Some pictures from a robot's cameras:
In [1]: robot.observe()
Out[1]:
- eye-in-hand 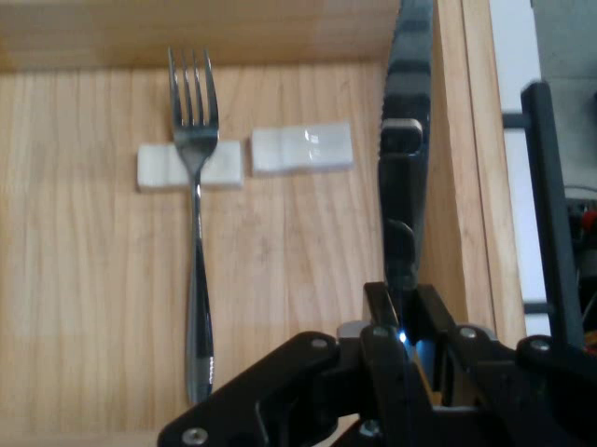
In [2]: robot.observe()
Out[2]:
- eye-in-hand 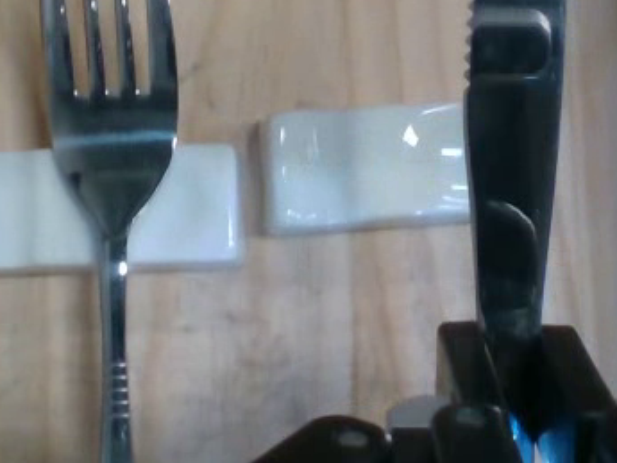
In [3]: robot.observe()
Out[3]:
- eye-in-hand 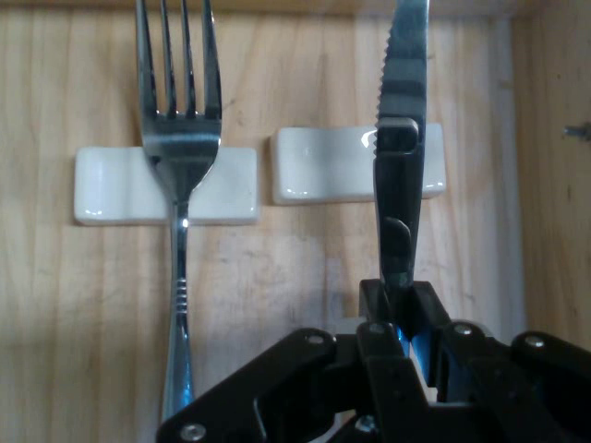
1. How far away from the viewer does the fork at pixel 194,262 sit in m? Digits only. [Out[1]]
0.399
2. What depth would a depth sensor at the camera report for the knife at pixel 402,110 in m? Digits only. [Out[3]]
0.167
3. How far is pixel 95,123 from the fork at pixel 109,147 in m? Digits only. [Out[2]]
0.007
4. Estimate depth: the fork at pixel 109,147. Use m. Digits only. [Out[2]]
0.271
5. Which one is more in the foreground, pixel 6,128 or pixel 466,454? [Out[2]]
pixel 466,454
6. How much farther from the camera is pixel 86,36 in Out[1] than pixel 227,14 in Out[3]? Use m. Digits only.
0.131
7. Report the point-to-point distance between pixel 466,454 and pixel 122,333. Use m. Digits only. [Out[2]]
0.163
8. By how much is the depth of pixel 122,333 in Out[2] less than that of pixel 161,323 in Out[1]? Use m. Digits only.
0.119
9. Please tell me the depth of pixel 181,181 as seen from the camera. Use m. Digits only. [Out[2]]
0.278
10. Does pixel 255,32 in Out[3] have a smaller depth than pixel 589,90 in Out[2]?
Yes
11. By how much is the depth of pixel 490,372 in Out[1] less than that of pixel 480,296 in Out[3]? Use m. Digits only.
0.140
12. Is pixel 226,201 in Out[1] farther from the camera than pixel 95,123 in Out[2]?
Yes
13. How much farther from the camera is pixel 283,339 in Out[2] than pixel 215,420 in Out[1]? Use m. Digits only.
0.185
